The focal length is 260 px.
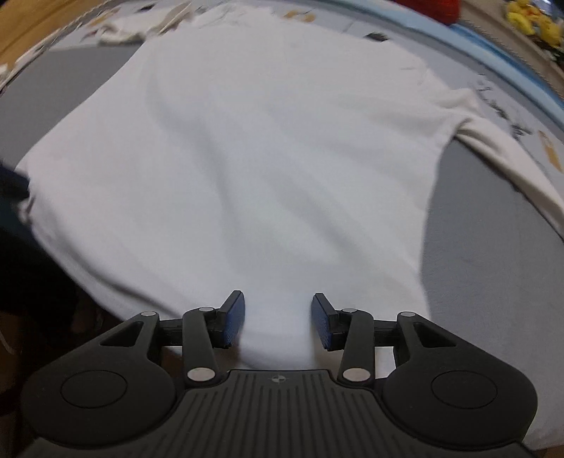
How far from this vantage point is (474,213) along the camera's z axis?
248mm

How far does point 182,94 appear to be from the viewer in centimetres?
26.2

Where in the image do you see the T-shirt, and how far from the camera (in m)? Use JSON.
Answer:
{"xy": [264, 158], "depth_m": 0.222}

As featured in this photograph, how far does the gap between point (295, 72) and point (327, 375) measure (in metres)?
0.360

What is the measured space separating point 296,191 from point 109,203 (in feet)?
0.543

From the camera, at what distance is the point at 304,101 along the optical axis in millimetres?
272

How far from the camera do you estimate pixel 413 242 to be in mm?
219

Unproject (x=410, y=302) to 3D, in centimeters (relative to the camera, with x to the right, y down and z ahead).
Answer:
(8.8, 4.5, 15.9)

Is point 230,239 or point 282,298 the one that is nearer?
point 282,298

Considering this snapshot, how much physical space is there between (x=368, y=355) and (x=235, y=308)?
0.069 meters

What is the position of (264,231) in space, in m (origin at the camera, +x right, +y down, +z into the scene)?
(-0.012, -0.003, 0.194)

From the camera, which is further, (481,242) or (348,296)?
(481,242)

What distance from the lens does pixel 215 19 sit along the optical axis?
1.304 feet

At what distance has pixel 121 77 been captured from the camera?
11.52 inches

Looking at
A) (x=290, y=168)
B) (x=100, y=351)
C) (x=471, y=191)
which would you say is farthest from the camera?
(x=471, y=191)

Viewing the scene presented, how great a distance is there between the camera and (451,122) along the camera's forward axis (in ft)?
0.951

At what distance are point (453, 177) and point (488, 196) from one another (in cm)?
6.3

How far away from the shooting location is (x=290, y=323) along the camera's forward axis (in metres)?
0.151
